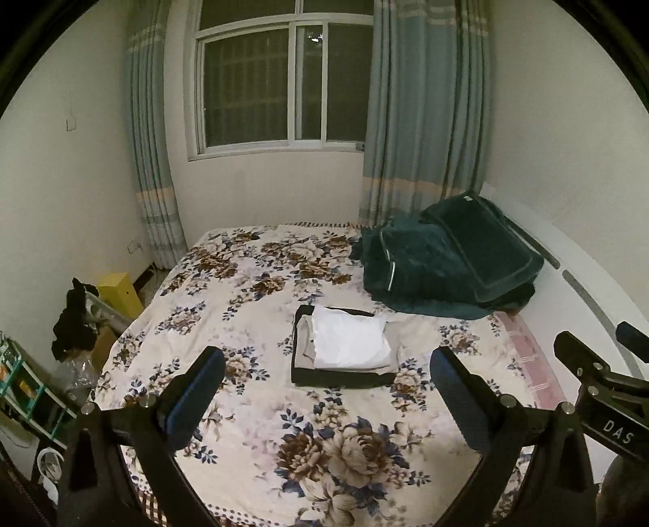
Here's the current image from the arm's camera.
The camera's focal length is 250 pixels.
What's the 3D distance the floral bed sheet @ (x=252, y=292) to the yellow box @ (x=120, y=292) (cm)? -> Approximately 103.8 cm.
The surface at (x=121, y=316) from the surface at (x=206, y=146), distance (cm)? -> Close to 138.2 cm.
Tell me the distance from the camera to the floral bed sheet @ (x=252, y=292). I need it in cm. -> About 103.0 cm from the camera.
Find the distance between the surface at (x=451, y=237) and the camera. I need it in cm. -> The camera is 104.9 cm from the surface at (x=451, y=237).
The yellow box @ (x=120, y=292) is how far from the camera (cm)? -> The yellow box @ (x=120, y=292) sits about 118.2 cm away.
